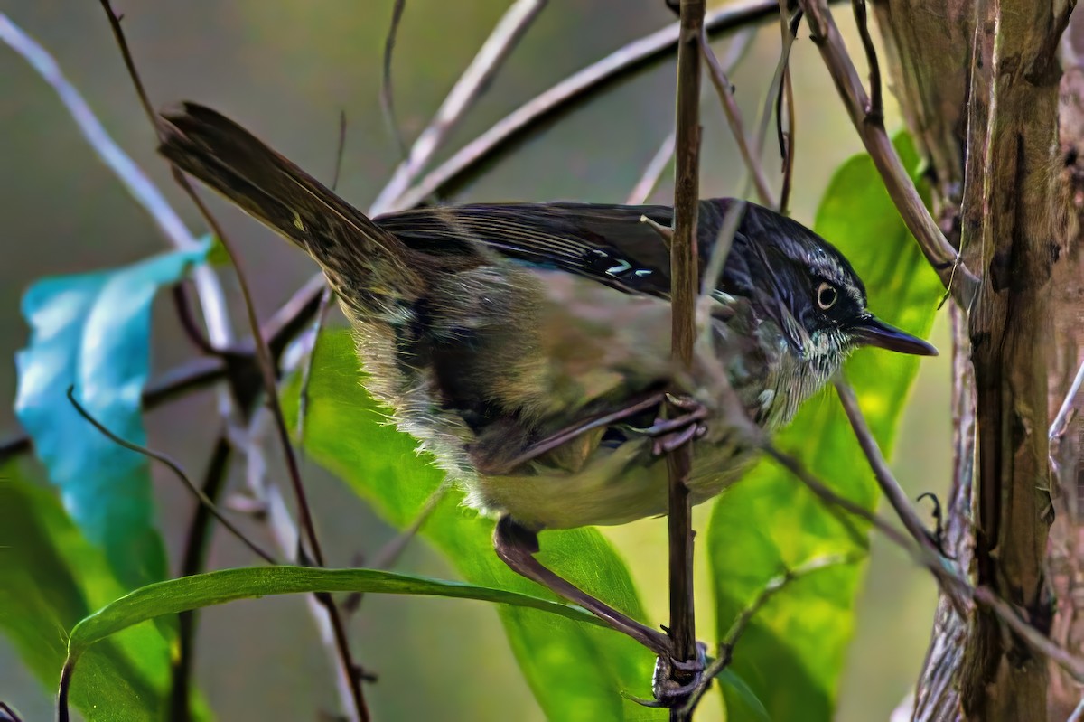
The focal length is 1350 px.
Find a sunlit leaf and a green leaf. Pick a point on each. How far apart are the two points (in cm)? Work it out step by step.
Sunlit leaf: at (281, 584), depth ~ 18.0 cm
Green leaf: at (834, 456), depth ~ 21.5 cm
Difference across the image ~ 8.3 cm
Depth difference = 21.5 - 18.0 = 3.5 cm
Total distance = sqrt(difference across the image**2 + depth difference**2) = sqrt(8.3**2 + 3.5**2) = 9.0 cm
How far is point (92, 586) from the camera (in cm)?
25.8
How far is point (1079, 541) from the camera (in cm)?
17.6
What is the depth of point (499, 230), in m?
0.20
